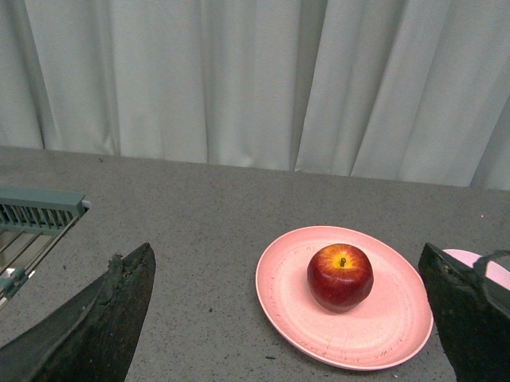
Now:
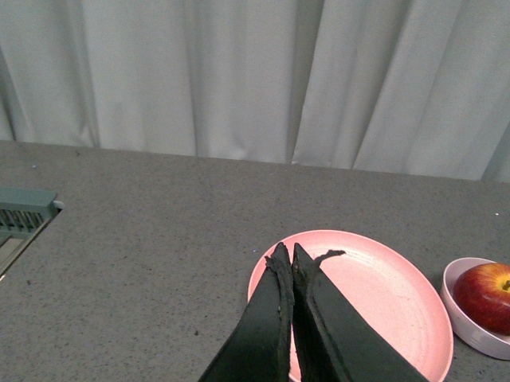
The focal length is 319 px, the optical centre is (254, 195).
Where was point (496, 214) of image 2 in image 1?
[481, 216]
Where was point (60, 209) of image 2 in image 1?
[87, 208]
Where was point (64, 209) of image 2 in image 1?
[91, 208]
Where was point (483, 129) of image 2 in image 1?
[468, 139]
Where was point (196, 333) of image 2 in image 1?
[210, 310]
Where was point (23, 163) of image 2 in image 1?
[53, 168]
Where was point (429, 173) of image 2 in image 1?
[422, 179]
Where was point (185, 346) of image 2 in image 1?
[201, 320]
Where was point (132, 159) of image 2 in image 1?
[150, 165]
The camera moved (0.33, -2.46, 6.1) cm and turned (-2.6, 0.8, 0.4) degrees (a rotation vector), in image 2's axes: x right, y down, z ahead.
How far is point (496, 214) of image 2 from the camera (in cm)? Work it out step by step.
Match in image 1: (481, 216)
Lens distortion: small
Without the rotation = (481, 216) rotated by (2.6, -0.8, -0.4) degrees = (474, 200)
Disparity in x = 474 − 496 = -22 px
Pixels from centre = 474 − 254 = 220 px
Depth = (focal length × move right − pixels from centre × move ahead) ÷ disparity = (319 × 0.33 − 220 × 6.1) ÷ (-22) = (105.27 − 1342) ÷ (-22) = -1236.73 ÷ (-22) = 56.2 cm
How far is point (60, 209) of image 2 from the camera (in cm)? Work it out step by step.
Match in image 1: (87, 208)
Lens distortion: small
Without the rotation = (87, 208) rotated by (2.6, -0.8, -0.4) degrees = (81, 195)
Disparity in x = 81 − 60 = 21 px
Pixels from centre = 81 − 254 = -173 px
Depth = (focal length × move right − pixels from centre × move ahead) ÷ disparity = (319 × 0.33 − (-173) × 6.1) ÷ 21 = (105.27 − (-1055.3)) ÷ 21 = 1160.57 ÷ 21 = 55.3 cm
